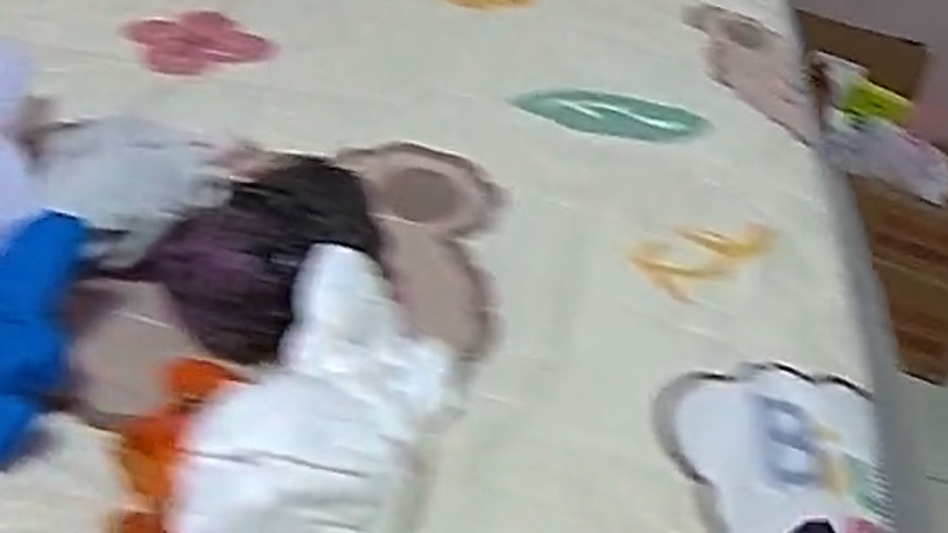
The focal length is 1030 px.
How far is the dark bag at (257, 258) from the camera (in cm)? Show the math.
Real span ≈ 7.9 cm
Opposite edges: (186, 328), (349, 171)
Span in the image = sqrt((349 - 186)^2 + (328 - 171)^2) = 226 px
Distance from the camera = focal length * real span / span in the image = 1030 * 7.9 / 226 = 36.0 cm
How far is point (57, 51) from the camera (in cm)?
52.9
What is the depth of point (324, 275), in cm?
33.1
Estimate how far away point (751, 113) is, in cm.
59.1
